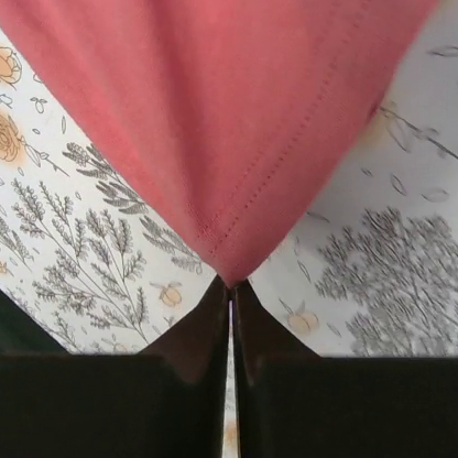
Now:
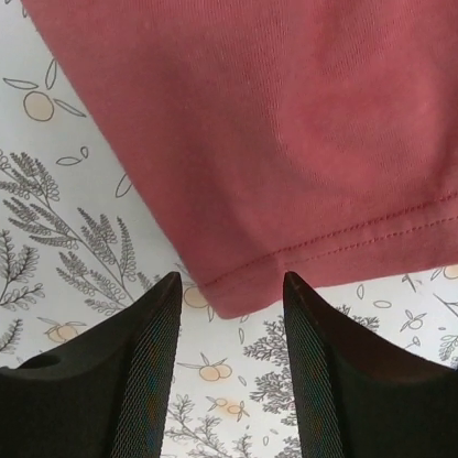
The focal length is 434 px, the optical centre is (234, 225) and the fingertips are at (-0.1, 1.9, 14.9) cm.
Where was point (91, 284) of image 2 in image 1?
[169, 242]
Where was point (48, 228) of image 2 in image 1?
[125, 199]
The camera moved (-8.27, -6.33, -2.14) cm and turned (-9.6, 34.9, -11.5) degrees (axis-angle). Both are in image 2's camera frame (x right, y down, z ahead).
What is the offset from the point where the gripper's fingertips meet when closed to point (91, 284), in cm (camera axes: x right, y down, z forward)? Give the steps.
In image 1: (169, 242)
Lens distortion: small
With the camera's turn undone = (169, 242) rotated by (9.6, -34.9, 11.5) degrees = (-173, 107)
Shift in x = -173 - 91 = -264 px
Pixels from centre = -173 - 234 = -407 px
Depth = (focal length · move right - pixels from centre · move ahead) / shift = (434 · (-8.27) - (-407) · (-2.14)) / (-264) = (-3589.18 - 870.98) / (-264) = -4460.16 / (-264) = 16.9 cm
Right of the camera = (x - centre x) · depth / focal length = (91 - 234) · 16.9 / 434 = -5.6 cm
Down from the camera = (y - centre y) · depth / focal length = (284 - 225) · 16.9 / 434 = 2.3 cm
Offset = (right, down, depth) - fingertips = (-5.6, 2.3, 16.9) - (-0.1, 1.9, 14.9) = (-5.5, 0.4, 2.0) cm
Between the fingers? no
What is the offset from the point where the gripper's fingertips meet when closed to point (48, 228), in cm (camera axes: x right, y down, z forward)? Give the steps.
In image 1: (125, 199)
Lens distortion: small
With the camera's turn undone = (125, 199) rotated by (9.6, -34.9, 11.5) degrees = (-253, 22)
Shift in x = -253 - 48 = -301 px
Pixels from centre = -253 - 234 = -487 px
Depth = (focal length · move right - pixels from centre · move ahead) / shift = (434 · (-8.27) - (-487) · (-2.14)) / (-301) = (-3589.18 - 1042.18) / (-301) = -4631.36 / (-301) = 15.4 cm
Right of the camera = (x - centre x) · depth / focal length = (48 - 234) · 15.4 / 434 = -6.6 cm
Down from the camera = (y - centre y) · depth / focal length = (228 - 225) · 15.4 / 434 = 0.1 cm
Offset = (right, down, depth) - fingertips = (-6.6, 0.1, 15.4) - (-0.1, 1.9, 14.9) = (-6.5, -1.8, 0.5) cm
Between the fingers? no
